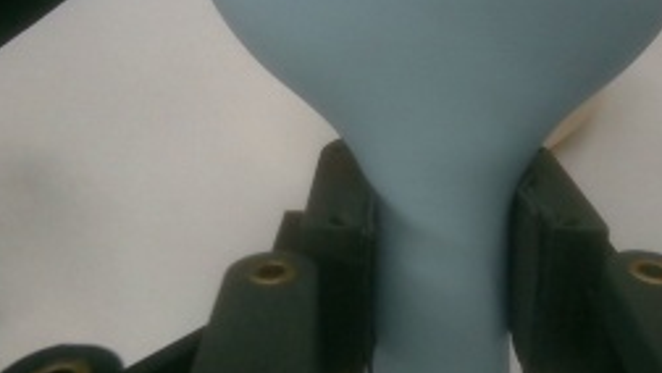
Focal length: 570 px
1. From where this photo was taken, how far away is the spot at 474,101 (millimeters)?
Maybe 75 mm.
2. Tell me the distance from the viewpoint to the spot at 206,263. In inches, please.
10 in.
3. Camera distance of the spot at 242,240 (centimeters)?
The camera is 26 cm from the spot at 242,240.
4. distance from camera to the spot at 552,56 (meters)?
Estimated at 0.07 m.
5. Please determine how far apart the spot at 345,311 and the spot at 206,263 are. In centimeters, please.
Estimated: 20 cm.
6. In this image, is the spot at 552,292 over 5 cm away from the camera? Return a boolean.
True
